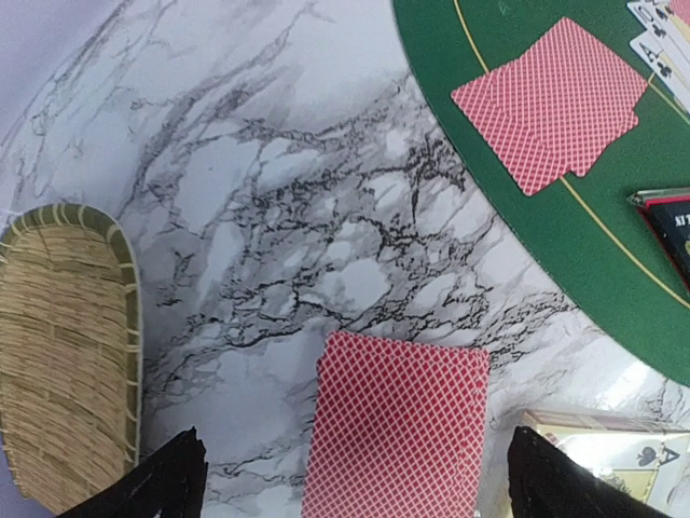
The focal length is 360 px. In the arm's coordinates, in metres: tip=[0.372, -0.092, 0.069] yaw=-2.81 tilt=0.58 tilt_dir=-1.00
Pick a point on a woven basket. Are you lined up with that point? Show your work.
Woven basket: at (70, 326)
Spot straight below the gripper: (374, 412)
Error right in the image: about -0.190 m
Error up in the image: about 0.031 m
Image right, in the arm's axes = (cos(yaw), sin(yaw)) = (cos(-2.81), sin(-2.81)) = (-0.946, -0.326)
Image up, in the arm's axes = (-sin(yaw), cos(yaw)) = (0.326, -0.946)
Move = error right * image right + error up * image up = -0.190 * (-0.946, -0.326) + 0.031 * (0.326, -0.946) = (0.190, 0.033) m
Target = tip + move = (0.372, -0.092) + (0.190, 0.033) = (0.562, -0.059) m
Length of the move = sqrt(0.190^2 + 0.033^2) = 0.193 m
Lined up (within 0.02 m)? 0.193 >= 0.02, so no
